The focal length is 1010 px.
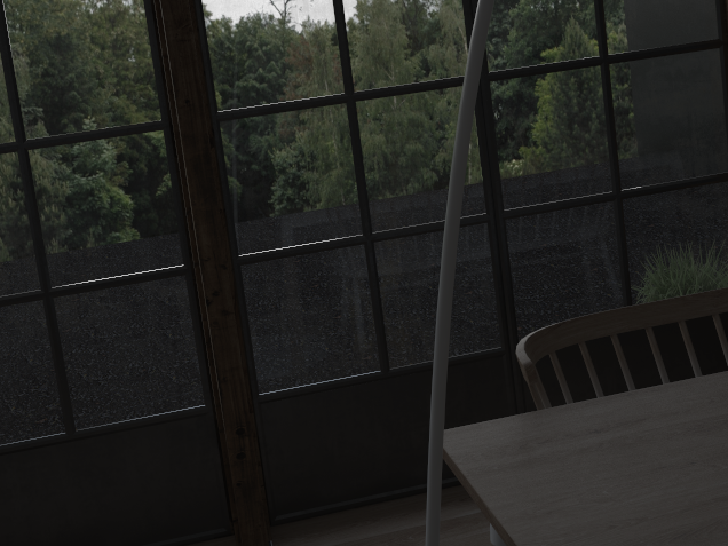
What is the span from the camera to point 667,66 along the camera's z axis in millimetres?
3173

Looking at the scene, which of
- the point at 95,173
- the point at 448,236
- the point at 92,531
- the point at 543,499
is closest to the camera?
the point at 448,236

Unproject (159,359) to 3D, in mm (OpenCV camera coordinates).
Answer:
(-603, 254, 3026)

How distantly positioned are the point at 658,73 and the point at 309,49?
44.1 inches

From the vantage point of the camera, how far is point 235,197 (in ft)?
9.74

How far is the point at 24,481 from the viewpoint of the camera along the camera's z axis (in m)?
3.02

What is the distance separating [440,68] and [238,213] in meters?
0.75

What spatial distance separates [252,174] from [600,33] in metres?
1.16

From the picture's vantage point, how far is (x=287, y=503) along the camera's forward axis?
3.21 metres

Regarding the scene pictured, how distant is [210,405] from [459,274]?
0.86m

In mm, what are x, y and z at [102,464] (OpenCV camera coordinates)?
(-771, 560, 3058)

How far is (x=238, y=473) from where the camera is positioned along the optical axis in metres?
2.99

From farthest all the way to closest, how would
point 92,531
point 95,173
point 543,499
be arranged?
point 92,531
point 95,173
point 543,499

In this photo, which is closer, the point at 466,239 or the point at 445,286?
the point at 445,286

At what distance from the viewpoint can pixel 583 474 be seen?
163cm

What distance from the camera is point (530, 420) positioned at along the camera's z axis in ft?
6.07

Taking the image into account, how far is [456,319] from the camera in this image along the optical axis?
3199 millimetres

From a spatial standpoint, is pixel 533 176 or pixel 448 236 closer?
pixel 448 236

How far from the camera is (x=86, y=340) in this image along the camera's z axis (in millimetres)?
2968

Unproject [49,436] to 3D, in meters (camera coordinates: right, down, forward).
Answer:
(-0.91, 0.47, 3.00)

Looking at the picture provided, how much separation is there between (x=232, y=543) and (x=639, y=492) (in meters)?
1.85

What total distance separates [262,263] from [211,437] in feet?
1.80

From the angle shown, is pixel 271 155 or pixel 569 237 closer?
pixel 271 155
